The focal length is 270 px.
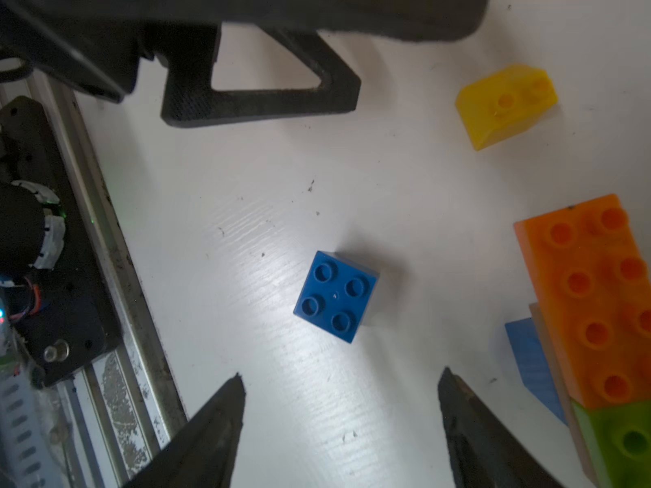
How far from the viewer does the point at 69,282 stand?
196 millimetres

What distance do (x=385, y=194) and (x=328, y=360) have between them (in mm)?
99

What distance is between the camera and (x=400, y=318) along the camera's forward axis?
159mm

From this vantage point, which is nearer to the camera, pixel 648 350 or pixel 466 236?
pixel 648 350

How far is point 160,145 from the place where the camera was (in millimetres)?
197

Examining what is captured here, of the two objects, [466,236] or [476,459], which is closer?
[476,459]

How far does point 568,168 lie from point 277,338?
191 mm

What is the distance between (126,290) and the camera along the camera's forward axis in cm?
19.6

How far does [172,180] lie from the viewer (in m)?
0.193

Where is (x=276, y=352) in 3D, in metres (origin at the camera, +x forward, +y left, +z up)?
(0.172, 0.030, -0.063)

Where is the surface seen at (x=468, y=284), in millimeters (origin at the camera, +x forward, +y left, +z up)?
(153, -81, -22)

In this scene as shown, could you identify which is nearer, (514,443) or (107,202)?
(514,443)

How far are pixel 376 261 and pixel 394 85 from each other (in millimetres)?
102

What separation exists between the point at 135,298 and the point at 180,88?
14.9 cm

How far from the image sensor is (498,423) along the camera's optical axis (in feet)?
0.241

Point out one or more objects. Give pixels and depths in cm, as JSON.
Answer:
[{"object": "blue brick", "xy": [336, 295], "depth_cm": 12.6}]

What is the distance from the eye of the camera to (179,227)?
19.0 centimetres

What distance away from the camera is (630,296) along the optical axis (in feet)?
0.270
